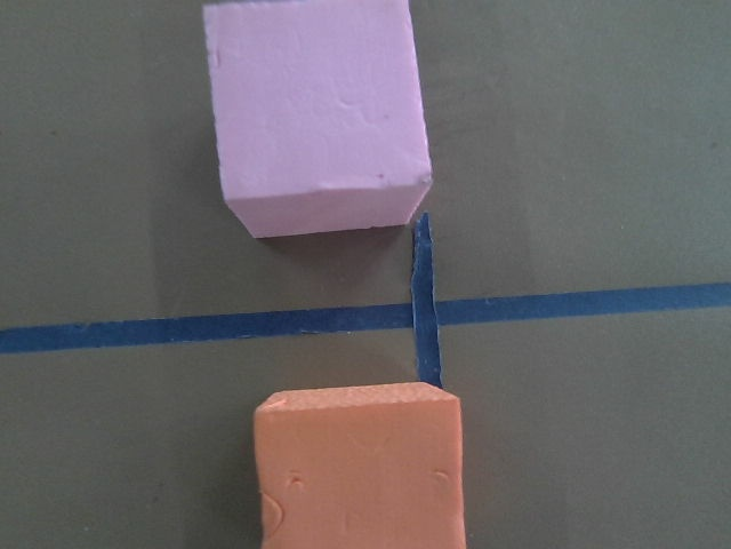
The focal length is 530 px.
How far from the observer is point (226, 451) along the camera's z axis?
203 mm

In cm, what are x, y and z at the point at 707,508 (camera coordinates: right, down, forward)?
(13.9, 9.4, 21.3)

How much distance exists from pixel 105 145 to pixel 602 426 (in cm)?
23.0

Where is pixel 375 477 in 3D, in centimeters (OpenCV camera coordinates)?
(0.3, 5.6, 14.7)

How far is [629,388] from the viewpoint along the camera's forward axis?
0.711ft

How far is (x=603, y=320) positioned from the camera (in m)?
0.219

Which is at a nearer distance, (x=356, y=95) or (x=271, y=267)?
(x=356, y=95)

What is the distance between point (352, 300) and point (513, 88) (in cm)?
11.4

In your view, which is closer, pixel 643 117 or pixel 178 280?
pixel 178 280

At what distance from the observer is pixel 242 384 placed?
206mm

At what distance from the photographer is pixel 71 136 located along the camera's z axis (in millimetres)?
212

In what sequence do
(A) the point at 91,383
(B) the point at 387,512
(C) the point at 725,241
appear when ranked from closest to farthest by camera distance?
(B) the point at 387,512 < (A) the point at 91,383 < (C) the point at 725,241

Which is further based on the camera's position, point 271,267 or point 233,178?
point 271,267

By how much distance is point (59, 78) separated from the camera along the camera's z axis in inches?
8.43

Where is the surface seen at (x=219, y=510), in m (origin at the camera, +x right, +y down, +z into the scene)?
(-0.055, 0.089, 0.201)

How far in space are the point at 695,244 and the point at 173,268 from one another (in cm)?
21.7

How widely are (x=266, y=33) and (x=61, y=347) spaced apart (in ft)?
0.458

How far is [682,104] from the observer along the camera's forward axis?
232mm

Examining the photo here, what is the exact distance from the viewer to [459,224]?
0.219 m

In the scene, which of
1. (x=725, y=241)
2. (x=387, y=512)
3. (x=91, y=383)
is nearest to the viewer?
(x=387, y=512)

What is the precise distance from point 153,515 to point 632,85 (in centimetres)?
26.4

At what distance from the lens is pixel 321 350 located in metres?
0.210

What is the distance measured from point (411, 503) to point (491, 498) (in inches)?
2.94
